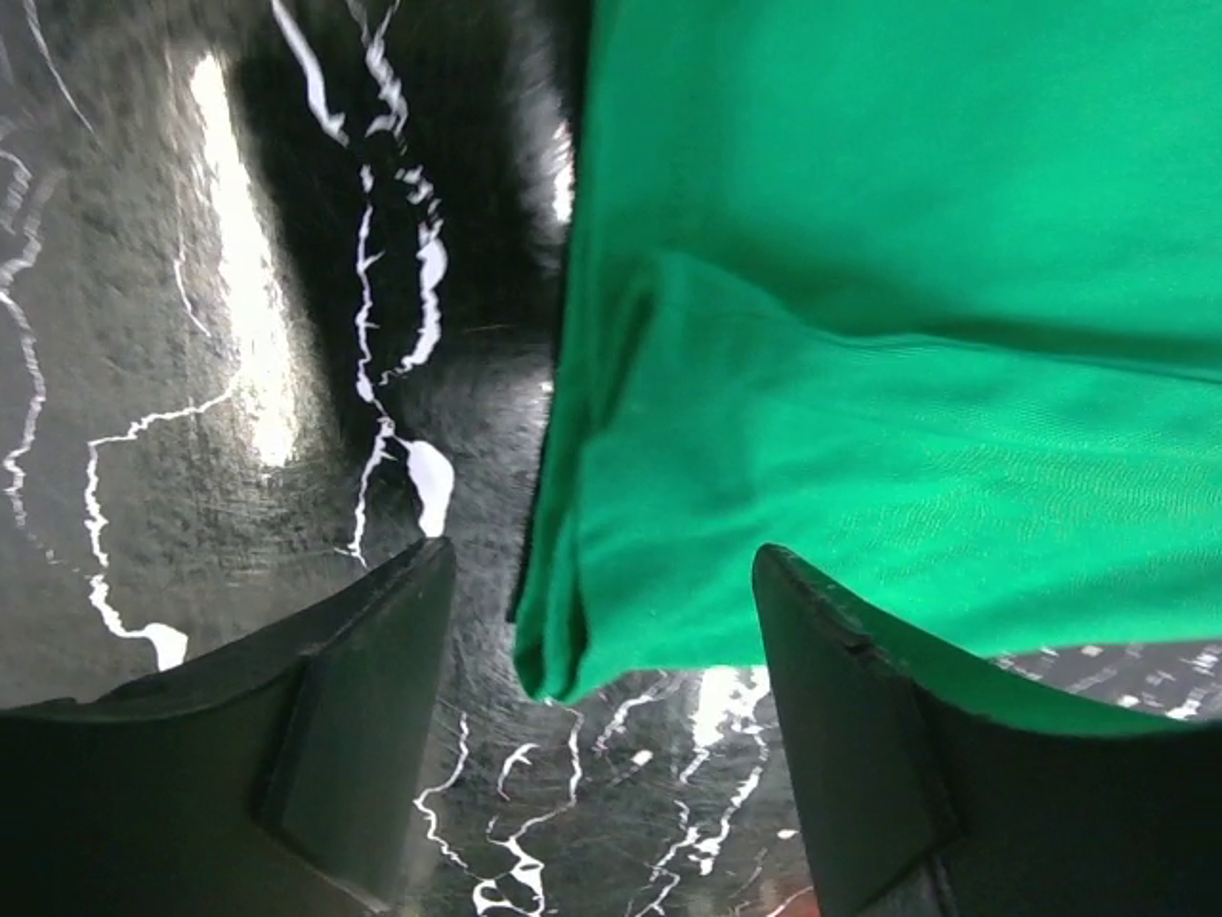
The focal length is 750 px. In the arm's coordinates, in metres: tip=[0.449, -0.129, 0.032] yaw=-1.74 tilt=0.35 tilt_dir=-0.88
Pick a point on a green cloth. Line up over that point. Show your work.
Green cloth: pixel (892, 314)
Spot straight below the gripper: (592, 527)
Gap right in the picture ~ 0.062 m
Gap up in the picture ~ 0.043 m
Picture right, in the arm's axes = (cos(yaw), sin(yaw)) = (cos(-1.74), sin(-1.74)) = (-0.168, -0.986)
Picture up, in the arm's axes = (-sin(yaw), cos(yaw)) = (0.986, -0.168)
Move = gap right * picture right + gap up * picture up = 0.062 * (-0.168, -0.986) + 0.043 * (0.986, -0.168) = (0.032, -0.068) m
New position = tip + move = (0.449, -0.129) + (0.032, -0.068) = (0.481, -0.197) m
Length of the move = sqrt(0.032**2 + (-0.068)**2) = 0.075 m
Lined up already (within 0.02 m)? 0.075 >= 0.02, so no
